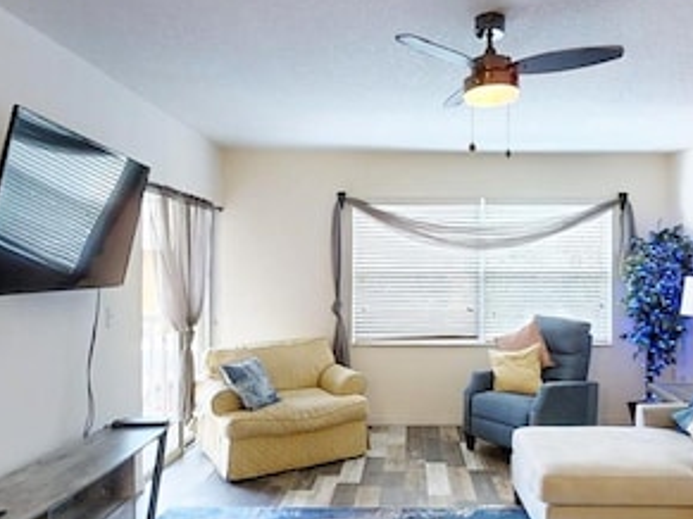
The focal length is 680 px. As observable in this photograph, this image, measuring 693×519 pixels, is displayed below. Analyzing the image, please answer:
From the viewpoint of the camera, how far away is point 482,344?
20.4 ft

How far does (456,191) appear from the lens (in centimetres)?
629

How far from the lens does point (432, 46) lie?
2775 millimetres

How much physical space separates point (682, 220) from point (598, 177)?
0.83m

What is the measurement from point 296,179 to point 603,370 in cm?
332

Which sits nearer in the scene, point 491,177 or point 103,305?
point 103,305

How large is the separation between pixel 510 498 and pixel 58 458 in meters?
2.60

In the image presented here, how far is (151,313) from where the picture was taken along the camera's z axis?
5193mm

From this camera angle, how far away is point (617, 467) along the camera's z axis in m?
3.23

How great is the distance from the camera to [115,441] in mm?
3418

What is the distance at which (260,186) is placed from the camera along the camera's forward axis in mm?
6381

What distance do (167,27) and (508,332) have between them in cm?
409

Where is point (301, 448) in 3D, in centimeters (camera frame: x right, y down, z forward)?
(-31, 137, 488)

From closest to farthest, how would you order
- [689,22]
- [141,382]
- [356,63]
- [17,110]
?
[17,110] < [689,22] < [356,63] < [141,382]

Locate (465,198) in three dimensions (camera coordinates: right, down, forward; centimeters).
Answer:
(111, -54, 629)

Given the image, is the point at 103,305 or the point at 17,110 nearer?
the point at 17,110

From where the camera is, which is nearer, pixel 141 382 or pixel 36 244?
pixel 36 244

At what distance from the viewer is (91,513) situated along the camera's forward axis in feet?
10.7

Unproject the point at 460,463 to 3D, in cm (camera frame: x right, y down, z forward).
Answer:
(87, 154, 499)

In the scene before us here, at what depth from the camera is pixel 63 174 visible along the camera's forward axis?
2.81 meters

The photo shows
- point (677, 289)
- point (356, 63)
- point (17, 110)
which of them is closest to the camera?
point (17, 110)

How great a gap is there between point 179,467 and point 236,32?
318 cm

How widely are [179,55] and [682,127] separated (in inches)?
140
